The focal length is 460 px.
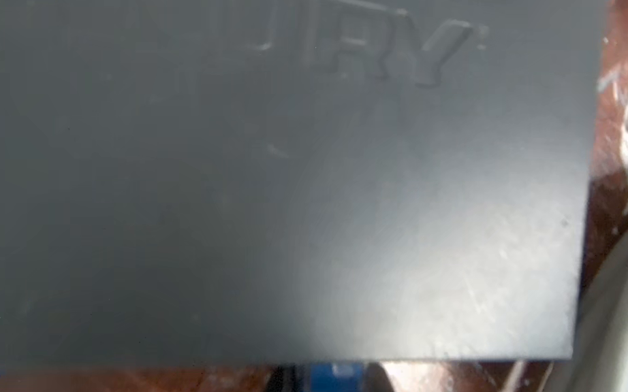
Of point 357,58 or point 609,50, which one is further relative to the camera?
point 609,50

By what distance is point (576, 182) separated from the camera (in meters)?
0.085

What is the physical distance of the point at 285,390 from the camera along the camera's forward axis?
0.089 meters

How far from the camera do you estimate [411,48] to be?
74mm

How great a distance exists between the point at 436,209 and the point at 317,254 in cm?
2.2

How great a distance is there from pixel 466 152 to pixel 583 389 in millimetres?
58

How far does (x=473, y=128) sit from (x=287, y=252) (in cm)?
3.7

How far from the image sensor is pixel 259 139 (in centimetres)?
7.1

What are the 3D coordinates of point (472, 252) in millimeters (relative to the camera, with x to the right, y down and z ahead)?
(28, 9, 81)

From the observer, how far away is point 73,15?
6.4 centimetres

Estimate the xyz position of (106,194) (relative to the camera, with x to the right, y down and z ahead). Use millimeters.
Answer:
(-30, -1, 69)

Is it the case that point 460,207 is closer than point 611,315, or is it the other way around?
point 460,207

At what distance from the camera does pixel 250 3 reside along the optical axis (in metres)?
0.068

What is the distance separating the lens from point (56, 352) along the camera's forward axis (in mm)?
70

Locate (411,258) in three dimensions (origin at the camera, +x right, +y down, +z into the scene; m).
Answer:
(0.017, 0.009, 0.079)

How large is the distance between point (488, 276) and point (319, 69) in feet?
0.148

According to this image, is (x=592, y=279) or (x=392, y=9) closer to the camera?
(x=392, y=9)

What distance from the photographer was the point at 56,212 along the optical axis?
6.8 cm

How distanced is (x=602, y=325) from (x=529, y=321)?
3.2 cm

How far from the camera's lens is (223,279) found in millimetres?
73
